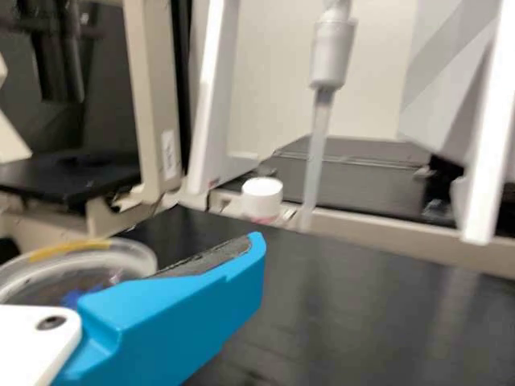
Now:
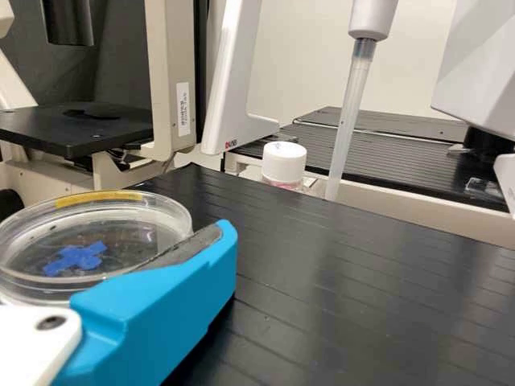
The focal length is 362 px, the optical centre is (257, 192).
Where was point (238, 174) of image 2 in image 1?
[222, 209]
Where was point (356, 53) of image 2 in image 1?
[317, 100]
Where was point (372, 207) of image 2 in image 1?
[345, 233]
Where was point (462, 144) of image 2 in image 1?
[426, 168]
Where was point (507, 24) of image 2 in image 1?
[450, 64]
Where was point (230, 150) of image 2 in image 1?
[214, 188]
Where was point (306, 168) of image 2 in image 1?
[284, 201]
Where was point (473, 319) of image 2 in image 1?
[422, 330]
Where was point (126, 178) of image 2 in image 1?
[118, 222]
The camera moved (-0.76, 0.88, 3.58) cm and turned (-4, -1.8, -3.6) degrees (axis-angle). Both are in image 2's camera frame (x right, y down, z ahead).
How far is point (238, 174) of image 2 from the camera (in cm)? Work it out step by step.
In image 1: (222, 209)
Lens distortion: small
Corrected for the turn = (222, 209) rotated by (4, 1.8, 3.6) degrees = (233, 182)
Shift in y = 182 − 174 = 8 px, too small to triangulate
Depth ≈ 43.0 cm
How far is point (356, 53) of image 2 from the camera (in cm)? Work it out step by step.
In image 1: (317, 100)
Lens distortion: small
Corrected for the turn = (317, 100) rotated by (4, 1.8, 3.6) degrees = (337, 76)
Shift in y = 76 − 53 = 23 px
Pixels from centre = 76 − 192 = -116 px
Depth = (focal length × move down − pixels from centre × move ahead) ÷ shift = (362 × 0.88 − (-116) × 3.58) ÷ 23 = (318.56 − (-415.28)) ÷ 23 = 733.84 ÷ 23 = 31.9 cm
